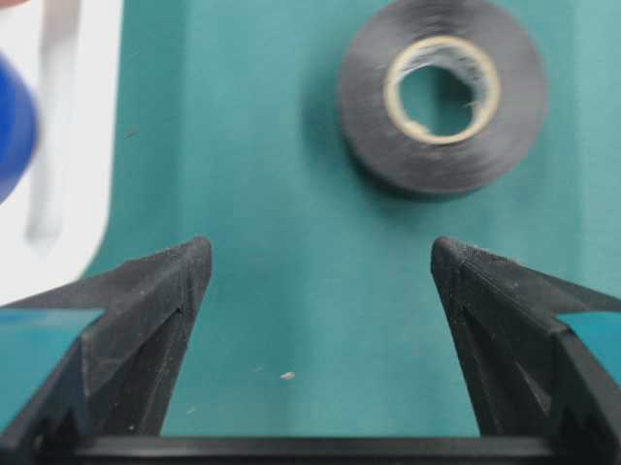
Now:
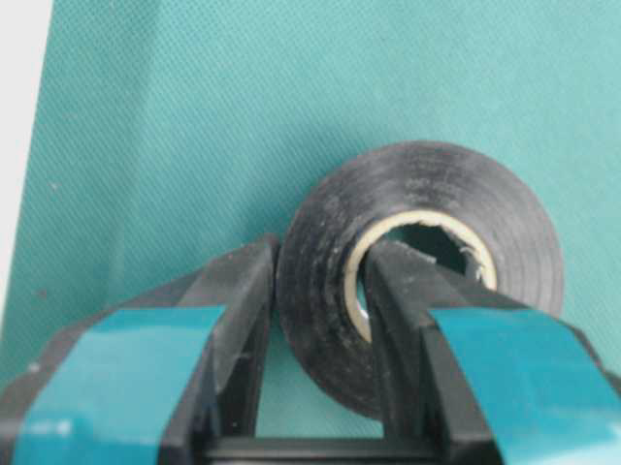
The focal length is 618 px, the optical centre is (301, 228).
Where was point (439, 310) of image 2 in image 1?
on the gripper
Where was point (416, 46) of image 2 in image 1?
out of view
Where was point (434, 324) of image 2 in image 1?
on the gripper
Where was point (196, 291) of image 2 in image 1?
on the gripper
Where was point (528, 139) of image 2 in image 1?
out of view
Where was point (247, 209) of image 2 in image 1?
[291, 67]
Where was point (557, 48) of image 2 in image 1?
out of view
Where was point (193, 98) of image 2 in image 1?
out of view
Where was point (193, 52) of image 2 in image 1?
out of view
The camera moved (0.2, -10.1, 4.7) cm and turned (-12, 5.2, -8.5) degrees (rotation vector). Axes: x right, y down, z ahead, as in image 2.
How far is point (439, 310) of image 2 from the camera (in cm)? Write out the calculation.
Match in image 1: it moves with the camera, so can't triangulate
Depth ≈ 9.1 cm
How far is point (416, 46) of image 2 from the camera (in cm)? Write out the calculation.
Match in image 1: out of view, so can't triangulate
Depth ≈ 16.0 cm
